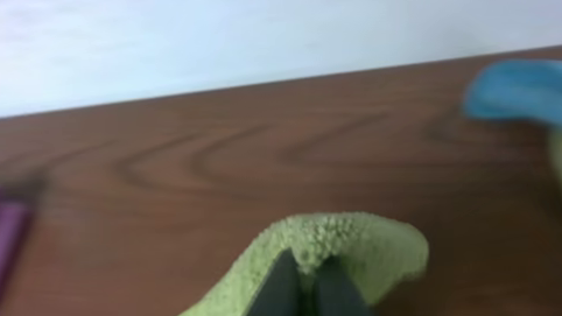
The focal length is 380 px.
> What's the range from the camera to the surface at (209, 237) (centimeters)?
34.9 centimeters
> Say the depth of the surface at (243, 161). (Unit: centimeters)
38.5 centimeters
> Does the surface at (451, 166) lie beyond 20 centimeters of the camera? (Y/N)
Y
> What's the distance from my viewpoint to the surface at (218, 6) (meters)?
0.390 meters
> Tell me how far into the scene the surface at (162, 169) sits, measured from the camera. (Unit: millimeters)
410 millimeters
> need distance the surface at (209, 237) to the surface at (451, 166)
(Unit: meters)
0.222 meters
